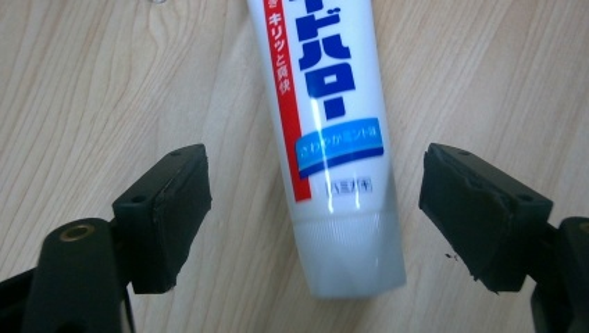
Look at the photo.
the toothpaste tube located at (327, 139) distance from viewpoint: 10.8cm
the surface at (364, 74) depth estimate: 11.0cm
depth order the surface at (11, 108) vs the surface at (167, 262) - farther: the surface at (11, 108)
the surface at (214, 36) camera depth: 14.3cm
